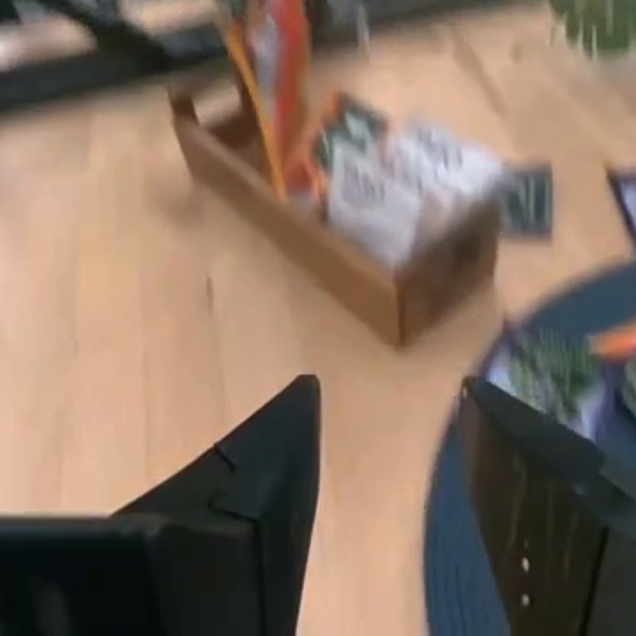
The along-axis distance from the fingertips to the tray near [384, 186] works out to 0.214 metres.
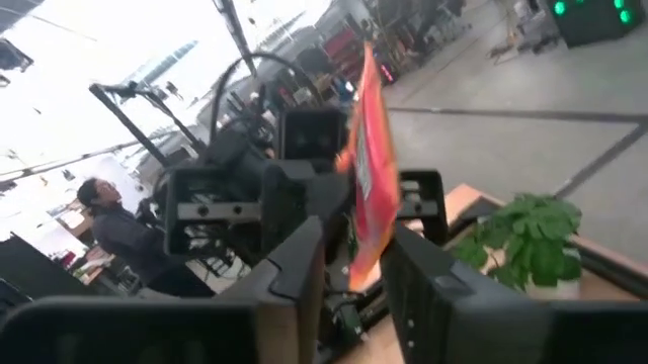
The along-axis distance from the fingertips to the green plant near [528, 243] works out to 0.204 metres.
